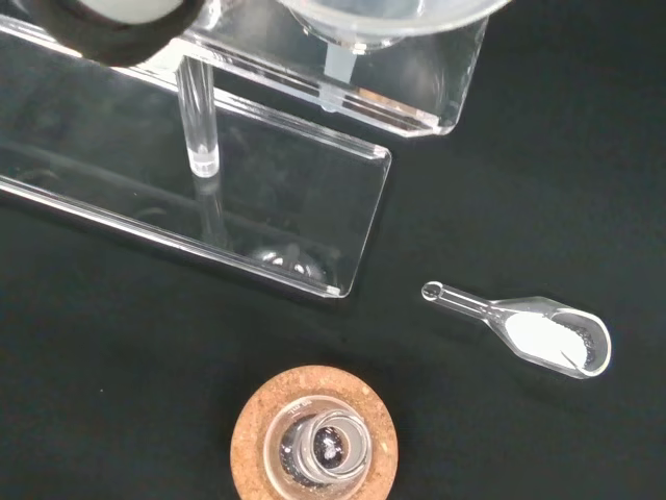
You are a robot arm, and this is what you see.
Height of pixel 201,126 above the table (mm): 56
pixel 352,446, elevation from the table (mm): 84
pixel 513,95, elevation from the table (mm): 0
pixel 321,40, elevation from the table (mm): 175
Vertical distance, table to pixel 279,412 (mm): 30
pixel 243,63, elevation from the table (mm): 171
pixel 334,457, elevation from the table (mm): 80
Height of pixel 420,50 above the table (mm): 175
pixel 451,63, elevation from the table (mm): 174
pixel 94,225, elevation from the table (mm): 0
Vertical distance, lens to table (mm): 335
